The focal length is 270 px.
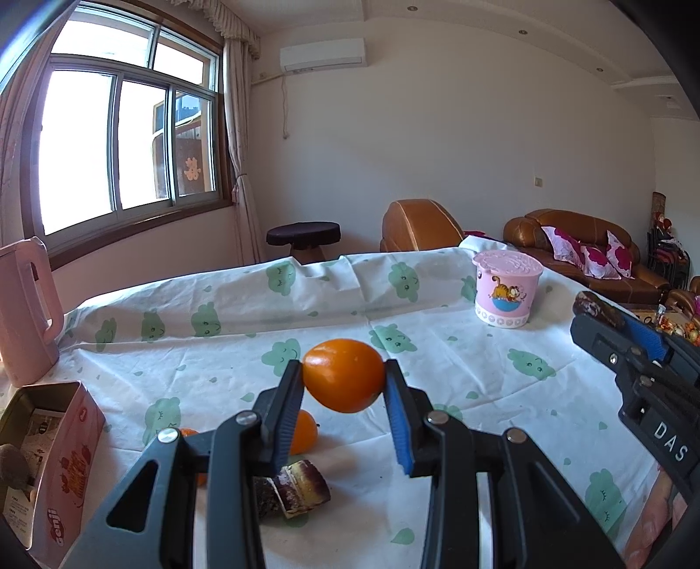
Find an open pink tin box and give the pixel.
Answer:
[47, 459]

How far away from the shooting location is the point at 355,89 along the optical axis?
1.90 m

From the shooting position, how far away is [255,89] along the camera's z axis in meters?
1.93

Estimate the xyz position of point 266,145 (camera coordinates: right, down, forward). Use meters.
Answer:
(-0.723, -1.467, 2.177)

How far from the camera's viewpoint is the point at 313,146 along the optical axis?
217.3cm

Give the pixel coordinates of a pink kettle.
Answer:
[26, 306]

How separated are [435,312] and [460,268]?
0.10m

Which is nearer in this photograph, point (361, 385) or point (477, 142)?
point (361, 385)

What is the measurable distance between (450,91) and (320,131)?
1.33 m

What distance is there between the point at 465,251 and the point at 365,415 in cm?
36.1

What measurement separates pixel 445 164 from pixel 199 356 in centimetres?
252.2

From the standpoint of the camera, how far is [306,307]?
1.160 ft

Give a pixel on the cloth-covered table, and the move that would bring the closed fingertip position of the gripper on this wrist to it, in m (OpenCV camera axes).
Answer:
(497, 398), offset (0.145, 0.057, 0.077)

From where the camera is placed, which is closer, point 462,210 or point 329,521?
point 329,521

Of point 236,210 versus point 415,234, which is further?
point 236,210

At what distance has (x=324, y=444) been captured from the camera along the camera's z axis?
0.18m

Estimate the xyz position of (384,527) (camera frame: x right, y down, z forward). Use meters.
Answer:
(0.026, 0.139, 0.118)

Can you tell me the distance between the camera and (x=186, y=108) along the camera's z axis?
142.3cm

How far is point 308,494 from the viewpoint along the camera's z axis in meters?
0.12

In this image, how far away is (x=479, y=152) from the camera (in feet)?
6.62

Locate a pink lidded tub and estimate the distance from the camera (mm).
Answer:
(506, 288), 293 mm
